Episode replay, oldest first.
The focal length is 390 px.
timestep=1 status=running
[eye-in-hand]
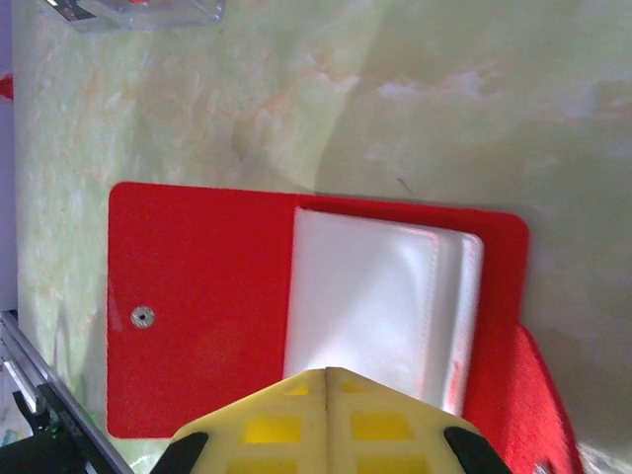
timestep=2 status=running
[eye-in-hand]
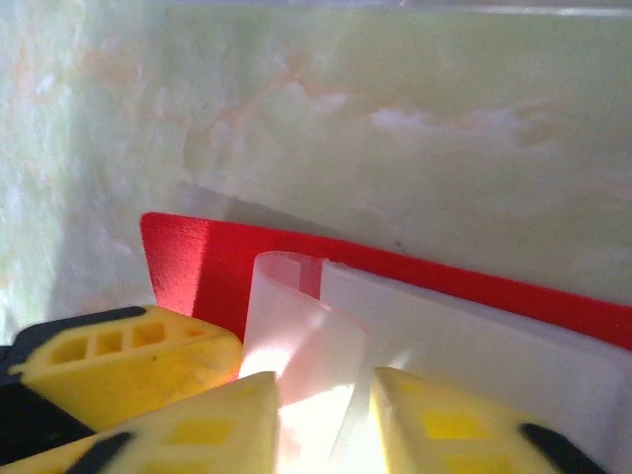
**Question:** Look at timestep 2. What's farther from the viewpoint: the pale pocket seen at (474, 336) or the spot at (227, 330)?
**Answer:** Farther: the spot at (227, 330)

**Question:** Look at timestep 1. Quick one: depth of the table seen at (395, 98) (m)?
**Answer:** Approximately 0.130 m.

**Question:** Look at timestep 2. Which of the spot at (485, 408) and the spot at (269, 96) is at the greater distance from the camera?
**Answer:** The farther one is the spot at (269, 96).

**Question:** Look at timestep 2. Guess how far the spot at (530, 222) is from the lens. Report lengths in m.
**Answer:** Depth: 0.079 m.

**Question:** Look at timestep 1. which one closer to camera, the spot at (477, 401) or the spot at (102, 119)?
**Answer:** That's the spot at (477, 401).

